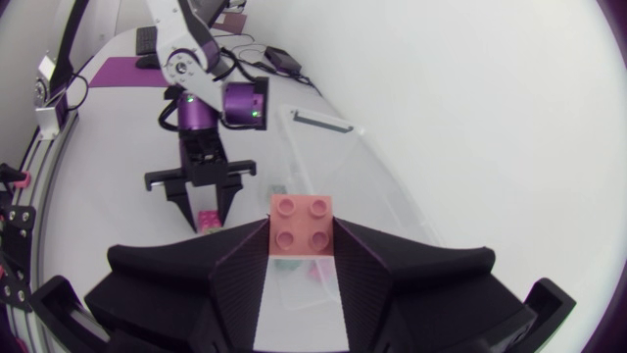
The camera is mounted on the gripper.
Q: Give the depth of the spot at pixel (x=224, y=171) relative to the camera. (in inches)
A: Looks like 9 inches.
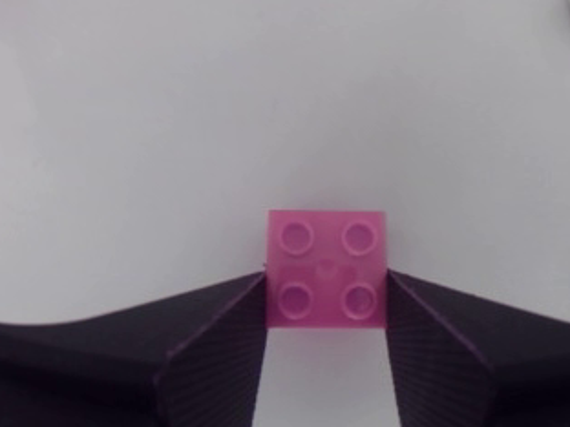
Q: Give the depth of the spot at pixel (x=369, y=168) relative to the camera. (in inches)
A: Looks like 5 inches.
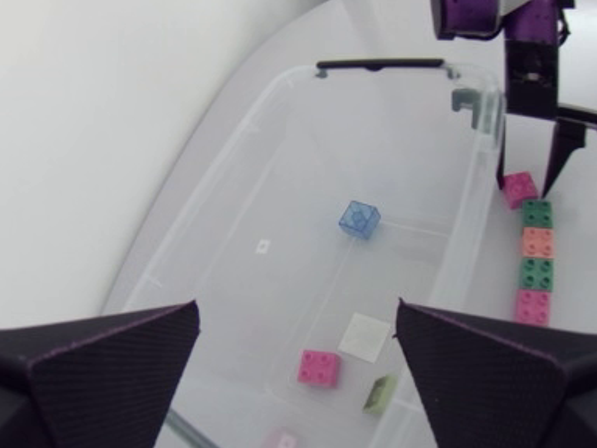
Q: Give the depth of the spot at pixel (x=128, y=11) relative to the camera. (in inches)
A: Looks like 19 inches.
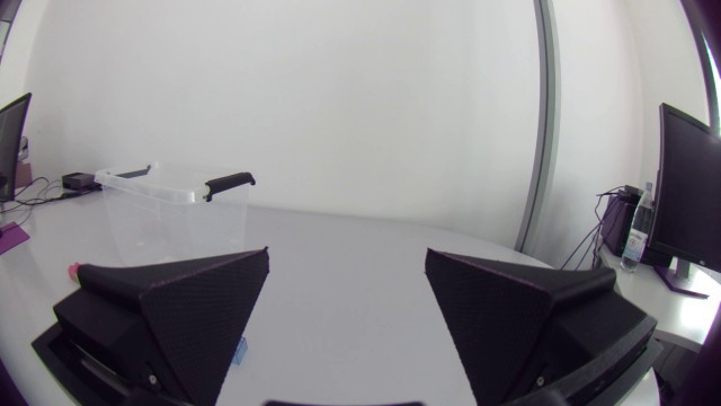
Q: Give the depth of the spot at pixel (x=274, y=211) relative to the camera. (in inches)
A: Looks like 30 inches.
